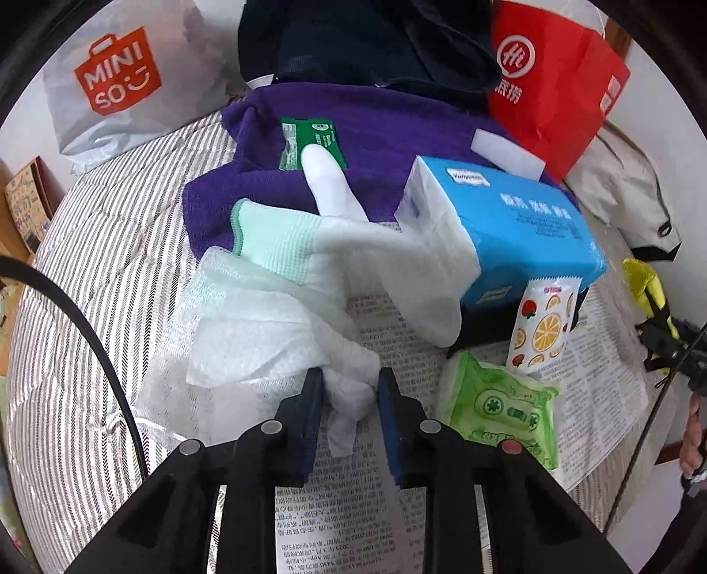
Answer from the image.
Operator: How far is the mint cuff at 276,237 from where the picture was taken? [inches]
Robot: about 4.6 in
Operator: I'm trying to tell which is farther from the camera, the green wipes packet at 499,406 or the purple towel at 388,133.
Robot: the purple towel
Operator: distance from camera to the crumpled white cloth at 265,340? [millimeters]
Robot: about 107 mm
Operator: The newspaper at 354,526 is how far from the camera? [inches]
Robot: about 3.7 in
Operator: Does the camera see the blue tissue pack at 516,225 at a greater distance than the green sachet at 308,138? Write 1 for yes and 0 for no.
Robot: 0
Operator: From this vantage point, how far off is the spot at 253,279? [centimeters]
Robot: about 11.4 cm
